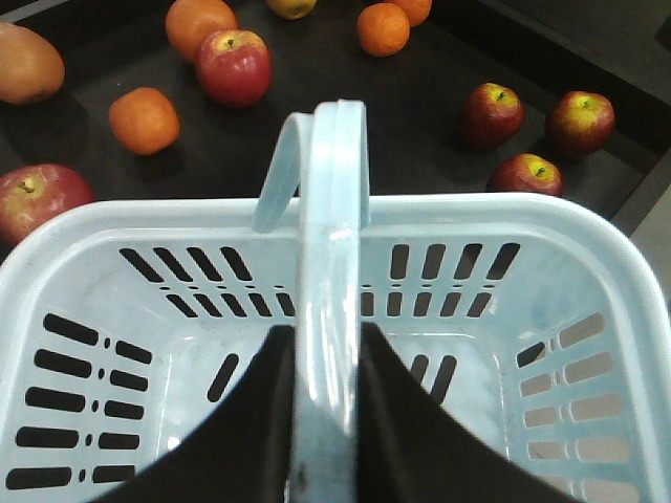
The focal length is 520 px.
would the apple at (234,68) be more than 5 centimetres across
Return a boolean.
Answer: true
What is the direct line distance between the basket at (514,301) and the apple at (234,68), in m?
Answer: 0.462 metres
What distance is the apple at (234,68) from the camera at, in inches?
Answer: 24.4 inches
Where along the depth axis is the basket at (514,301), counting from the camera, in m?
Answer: 0.278 metres
